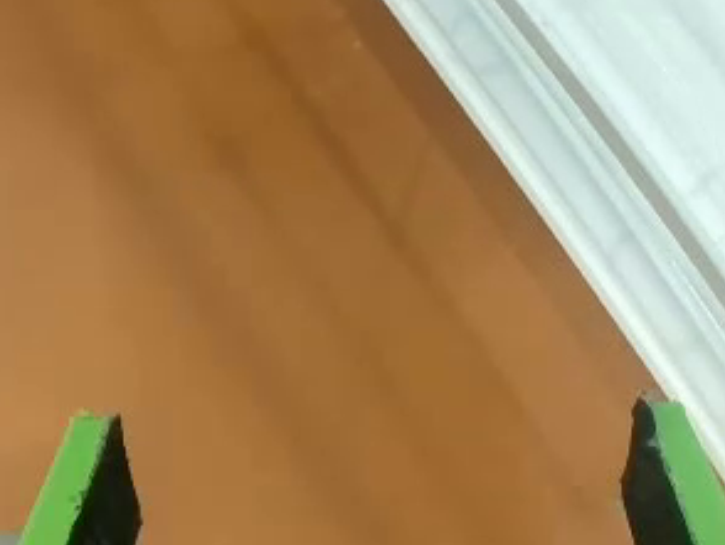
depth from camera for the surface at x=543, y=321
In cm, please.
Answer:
29.5 cm
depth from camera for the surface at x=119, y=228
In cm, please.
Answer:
31.4 cm
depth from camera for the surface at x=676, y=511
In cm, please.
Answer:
12.2 cm
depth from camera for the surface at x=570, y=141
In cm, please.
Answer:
29.2 cm
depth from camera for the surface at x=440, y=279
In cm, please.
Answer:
29.9 cm
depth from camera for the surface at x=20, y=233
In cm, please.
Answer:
31.9 cm
